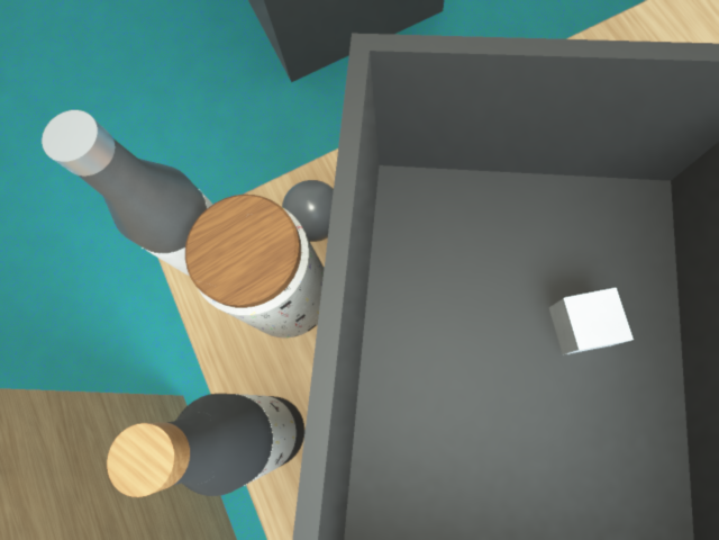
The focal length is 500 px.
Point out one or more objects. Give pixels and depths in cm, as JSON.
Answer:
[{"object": "cube", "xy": [590, 321], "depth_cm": 40.0}, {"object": "jar", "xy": [256, 264], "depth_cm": 32.5}, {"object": "bottle", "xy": [129, 186], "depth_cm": 30.0}, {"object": "ball", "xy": [310, 207], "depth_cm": 43.2}]

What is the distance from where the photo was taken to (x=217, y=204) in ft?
1.108

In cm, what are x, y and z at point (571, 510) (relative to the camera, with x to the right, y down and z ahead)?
(17.1, 19.3, 40.4)

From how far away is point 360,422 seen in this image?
17.08 inches

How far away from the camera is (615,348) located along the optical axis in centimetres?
43.3

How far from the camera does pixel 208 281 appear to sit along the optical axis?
0.324 m

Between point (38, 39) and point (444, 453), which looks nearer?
point (444, 453)

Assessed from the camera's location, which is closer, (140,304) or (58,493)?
(58,493)

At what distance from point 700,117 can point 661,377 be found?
8.29 inches

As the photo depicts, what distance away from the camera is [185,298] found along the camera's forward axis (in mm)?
478

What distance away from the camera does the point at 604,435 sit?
1.365 feet

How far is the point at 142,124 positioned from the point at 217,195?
1.126ft

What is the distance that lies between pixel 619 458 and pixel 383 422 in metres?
0.195

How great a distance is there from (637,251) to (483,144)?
0.563 ft

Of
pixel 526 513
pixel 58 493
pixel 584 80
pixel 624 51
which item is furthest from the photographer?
pixel 58 493

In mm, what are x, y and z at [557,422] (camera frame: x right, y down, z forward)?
(167, 128, 422)

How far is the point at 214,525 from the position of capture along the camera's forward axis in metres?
1.106

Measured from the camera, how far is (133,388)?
1.296 metres
